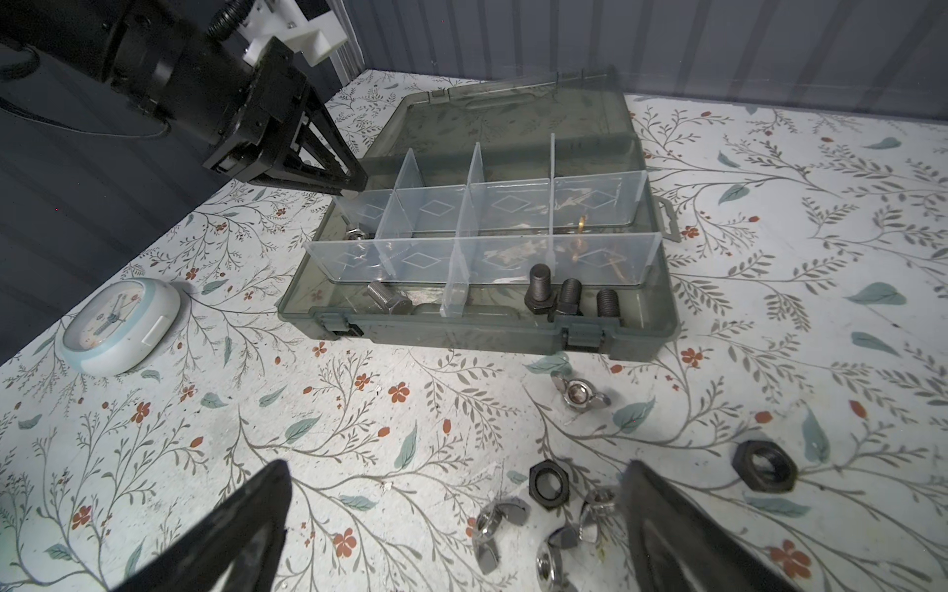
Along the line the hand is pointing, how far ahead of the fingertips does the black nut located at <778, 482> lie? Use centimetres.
5.8cm
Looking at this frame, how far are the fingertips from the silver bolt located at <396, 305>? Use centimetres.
20.0cm
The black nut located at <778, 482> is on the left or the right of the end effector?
right
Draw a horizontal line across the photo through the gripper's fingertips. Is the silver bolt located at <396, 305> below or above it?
above
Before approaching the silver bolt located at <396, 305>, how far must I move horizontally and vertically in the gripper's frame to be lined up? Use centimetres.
left by 5.5cm, down by 4.9cm
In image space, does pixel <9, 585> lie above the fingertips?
no
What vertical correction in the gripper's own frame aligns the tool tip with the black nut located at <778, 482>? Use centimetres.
down by 8.1cm
